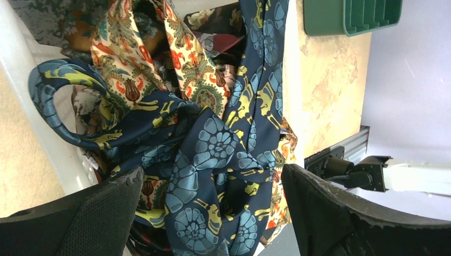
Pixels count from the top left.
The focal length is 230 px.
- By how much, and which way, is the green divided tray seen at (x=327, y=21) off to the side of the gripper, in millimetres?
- 186 mm to the right.
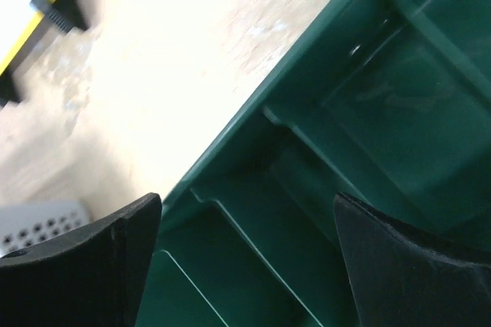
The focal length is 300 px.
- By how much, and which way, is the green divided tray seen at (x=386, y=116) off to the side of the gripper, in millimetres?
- 81 mm to the right.
